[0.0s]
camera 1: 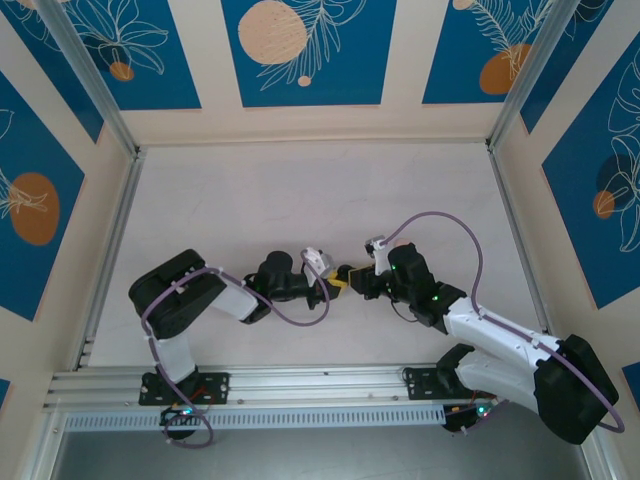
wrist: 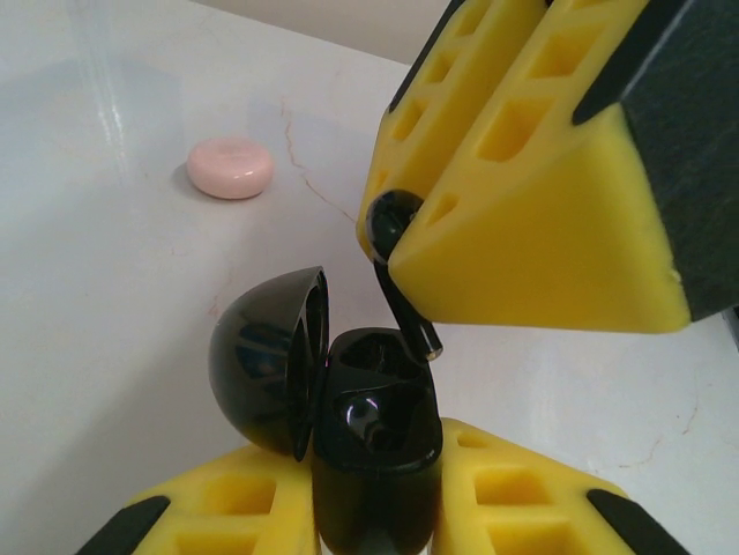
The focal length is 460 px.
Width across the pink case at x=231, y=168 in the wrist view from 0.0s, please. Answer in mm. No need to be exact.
49 mm

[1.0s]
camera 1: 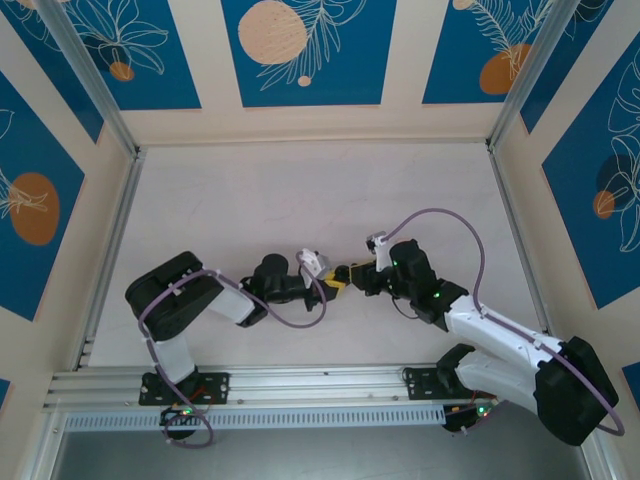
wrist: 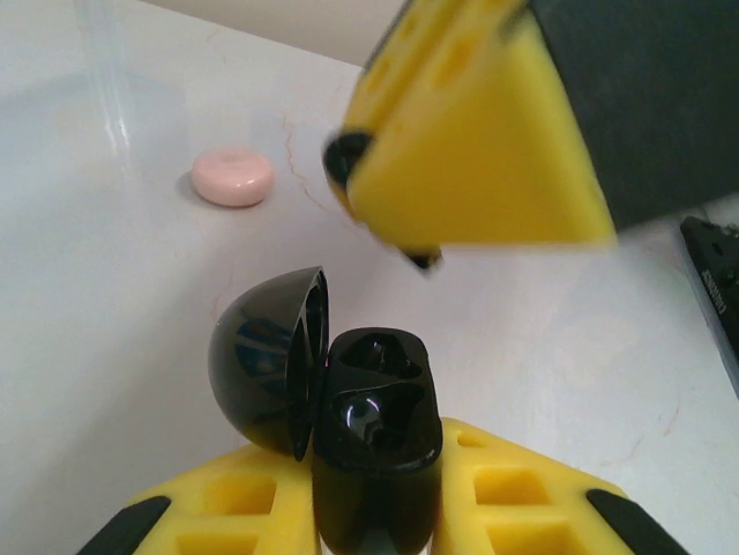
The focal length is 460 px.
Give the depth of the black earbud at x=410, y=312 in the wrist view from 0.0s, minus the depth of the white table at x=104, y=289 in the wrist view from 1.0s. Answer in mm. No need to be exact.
-133 mm

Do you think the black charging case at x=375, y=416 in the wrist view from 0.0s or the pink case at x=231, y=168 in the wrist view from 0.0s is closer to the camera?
the black charging case

